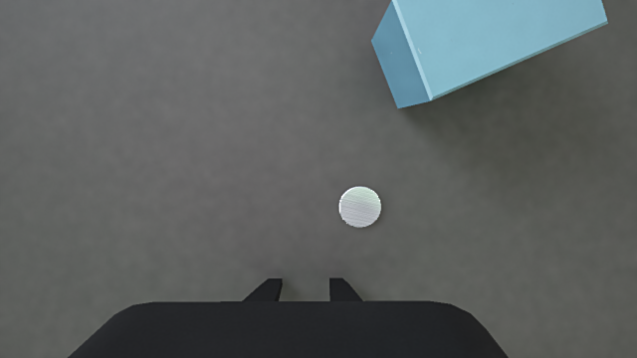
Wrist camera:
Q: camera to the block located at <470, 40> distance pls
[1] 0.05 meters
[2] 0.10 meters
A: 2
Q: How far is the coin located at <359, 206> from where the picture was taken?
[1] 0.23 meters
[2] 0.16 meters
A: 2
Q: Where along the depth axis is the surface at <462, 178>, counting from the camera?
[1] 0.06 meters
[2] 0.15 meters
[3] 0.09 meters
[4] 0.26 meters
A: 2
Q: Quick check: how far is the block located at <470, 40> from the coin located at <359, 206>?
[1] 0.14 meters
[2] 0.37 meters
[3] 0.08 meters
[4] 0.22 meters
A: 3
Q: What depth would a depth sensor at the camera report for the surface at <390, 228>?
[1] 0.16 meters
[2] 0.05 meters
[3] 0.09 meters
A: 1
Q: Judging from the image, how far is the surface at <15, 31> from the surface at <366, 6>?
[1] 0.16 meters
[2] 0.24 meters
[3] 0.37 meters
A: 1
